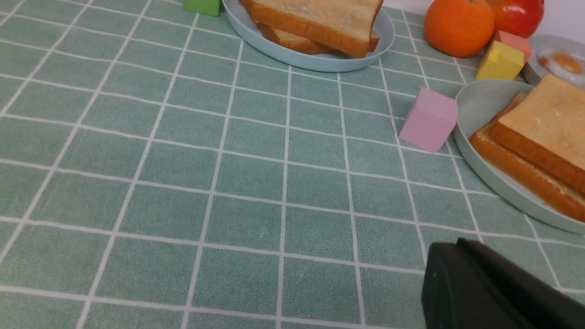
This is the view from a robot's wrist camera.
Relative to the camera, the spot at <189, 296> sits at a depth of 0.226 meters.
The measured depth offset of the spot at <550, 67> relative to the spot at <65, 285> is 0.290 meters.
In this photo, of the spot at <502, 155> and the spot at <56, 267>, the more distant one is the spot at <502, 155>.
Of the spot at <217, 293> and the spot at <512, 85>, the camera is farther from the spot at <512, 85>.
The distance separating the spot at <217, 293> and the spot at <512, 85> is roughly 0.362 meters.
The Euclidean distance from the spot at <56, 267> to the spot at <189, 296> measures 0.071 meters.
